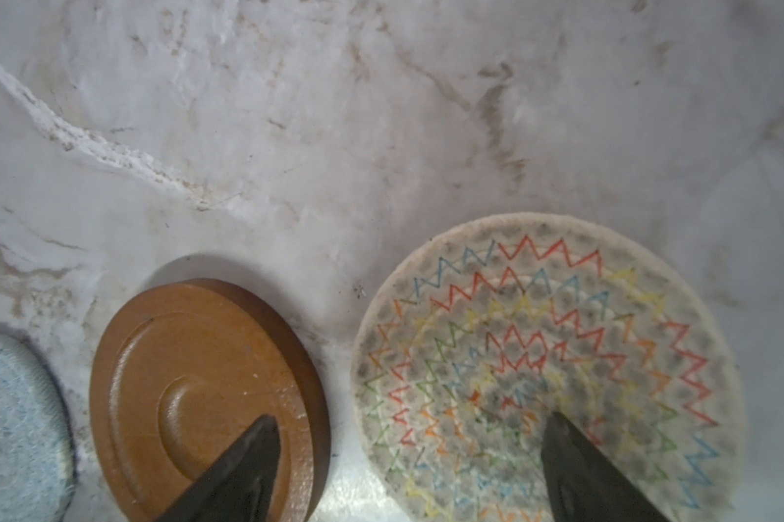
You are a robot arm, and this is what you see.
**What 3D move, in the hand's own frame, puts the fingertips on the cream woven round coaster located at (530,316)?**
3.6 cm right, then 2.7 cm up, then 1.4 cm forward

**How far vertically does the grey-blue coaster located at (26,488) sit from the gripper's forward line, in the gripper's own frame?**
8.9 cm down

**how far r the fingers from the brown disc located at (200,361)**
About 8.5 cm

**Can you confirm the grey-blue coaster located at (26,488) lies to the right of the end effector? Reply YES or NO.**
NO

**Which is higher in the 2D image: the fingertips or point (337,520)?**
The fingertips

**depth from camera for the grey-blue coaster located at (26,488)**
About 16.5 cm

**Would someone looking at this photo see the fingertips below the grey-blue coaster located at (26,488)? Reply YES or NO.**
NO

